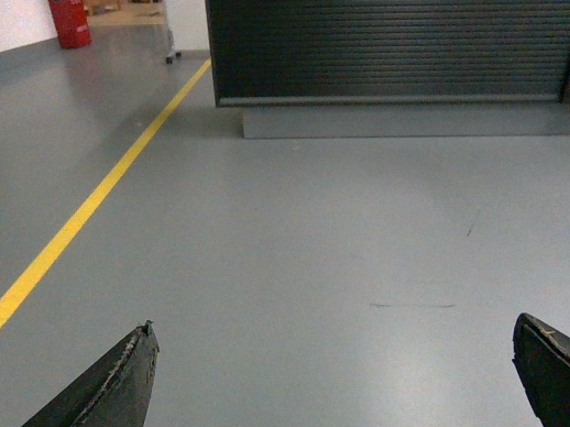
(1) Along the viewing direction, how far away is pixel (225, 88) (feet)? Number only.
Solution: 5.7
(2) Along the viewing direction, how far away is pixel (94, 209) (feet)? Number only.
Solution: 4.4
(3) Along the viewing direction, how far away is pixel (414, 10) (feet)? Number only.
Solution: 5.2
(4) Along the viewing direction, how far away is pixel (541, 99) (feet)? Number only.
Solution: 5.6
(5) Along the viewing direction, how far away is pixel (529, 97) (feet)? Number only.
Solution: 5.6
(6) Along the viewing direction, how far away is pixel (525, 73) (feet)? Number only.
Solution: 5.4
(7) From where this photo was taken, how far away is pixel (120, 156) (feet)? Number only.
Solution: 5.6
